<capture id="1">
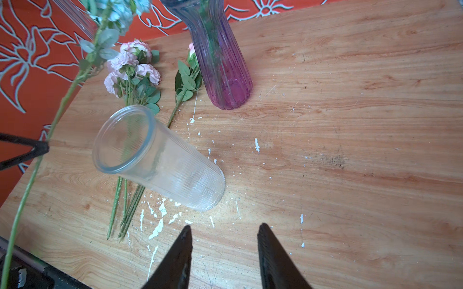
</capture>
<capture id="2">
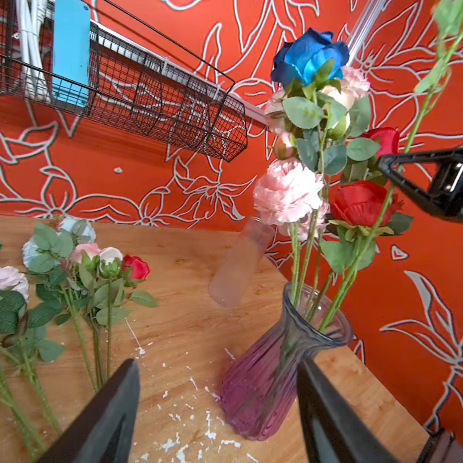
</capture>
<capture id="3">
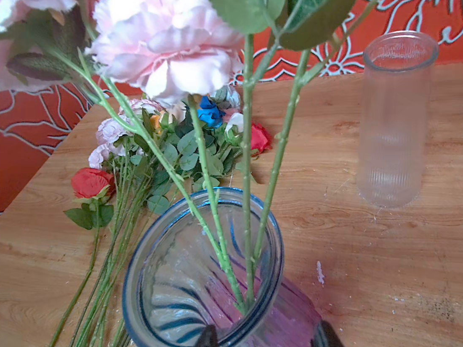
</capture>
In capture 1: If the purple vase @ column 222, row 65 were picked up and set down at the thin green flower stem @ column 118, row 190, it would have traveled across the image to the left.
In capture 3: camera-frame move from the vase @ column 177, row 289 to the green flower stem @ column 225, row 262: 31 mm right, 14 mm up and 10 mm forward
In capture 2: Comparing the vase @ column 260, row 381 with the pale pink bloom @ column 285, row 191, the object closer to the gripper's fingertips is the pale pink bloom.
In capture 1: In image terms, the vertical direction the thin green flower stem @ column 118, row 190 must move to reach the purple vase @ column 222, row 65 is up.
